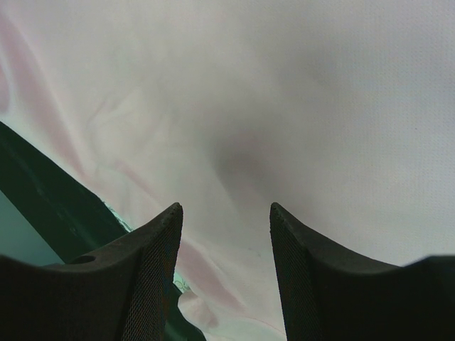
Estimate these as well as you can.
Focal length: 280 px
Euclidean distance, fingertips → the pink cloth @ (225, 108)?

That's about 2.4 in.

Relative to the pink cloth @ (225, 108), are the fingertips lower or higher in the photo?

In the photo, the fingertips appear lower than the pink cloth @ (225, 108).

